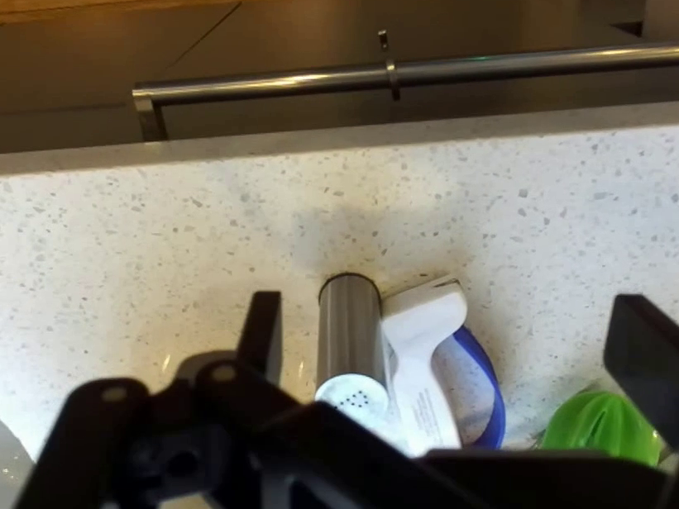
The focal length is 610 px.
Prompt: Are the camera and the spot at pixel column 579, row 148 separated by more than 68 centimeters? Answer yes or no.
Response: no

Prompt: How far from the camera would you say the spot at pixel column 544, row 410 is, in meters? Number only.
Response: 0.376

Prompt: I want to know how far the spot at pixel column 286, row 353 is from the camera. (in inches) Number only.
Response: 13.8

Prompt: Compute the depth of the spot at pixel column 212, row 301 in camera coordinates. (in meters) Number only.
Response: 0.332

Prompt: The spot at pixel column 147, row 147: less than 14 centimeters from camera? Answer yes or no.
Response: no

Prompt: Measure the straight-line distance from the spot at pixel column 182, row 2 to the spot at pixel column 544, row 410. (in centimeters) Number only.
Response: 100.9

